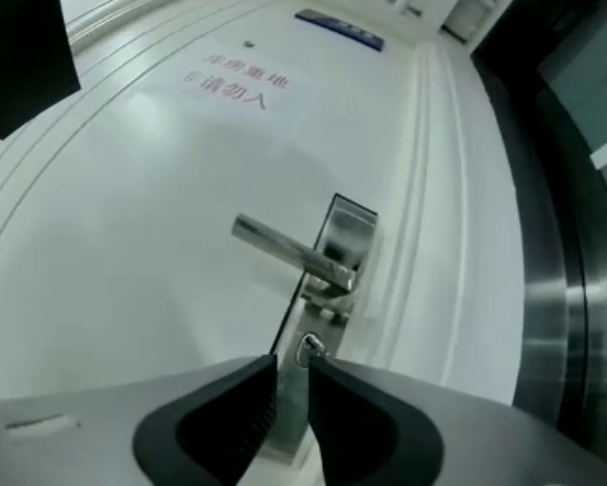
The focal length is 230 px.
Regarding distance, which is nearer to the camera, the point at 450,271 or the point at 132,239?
the point at 132,239

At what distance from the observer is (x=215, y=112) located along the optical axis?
0.33 m

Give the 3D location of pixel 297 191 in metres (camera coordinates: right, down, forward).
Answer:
(-0.008, -0.070, 0.306)

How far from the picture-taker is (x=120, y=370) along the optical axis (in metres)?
0.18

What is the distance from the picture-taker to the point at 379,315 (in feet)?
0.81

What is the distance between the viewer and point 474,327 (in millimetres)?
263

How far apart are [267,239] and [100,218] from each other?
0.742 feet

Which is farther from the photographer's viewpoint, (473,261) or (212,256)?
(473,261)

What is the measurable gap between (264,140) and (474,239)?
1.189 ft

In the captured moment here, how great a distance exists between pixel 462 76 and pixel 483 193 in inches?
25.74

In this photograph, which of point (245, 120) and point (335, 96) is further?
point (335, 96)

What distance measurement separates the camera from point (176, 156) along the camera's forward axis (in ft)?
0.93

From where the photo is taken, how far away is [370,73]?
482mm

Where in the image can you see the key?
(309,352)

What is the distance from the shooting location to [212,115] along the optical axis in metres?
0.32

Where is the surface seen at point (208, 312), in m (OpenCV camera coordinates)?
(-0.102, 0.075, 0.228)

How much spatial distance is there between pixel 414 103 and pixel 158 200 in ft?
1.85

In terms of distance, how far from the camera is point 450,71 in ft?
1.85
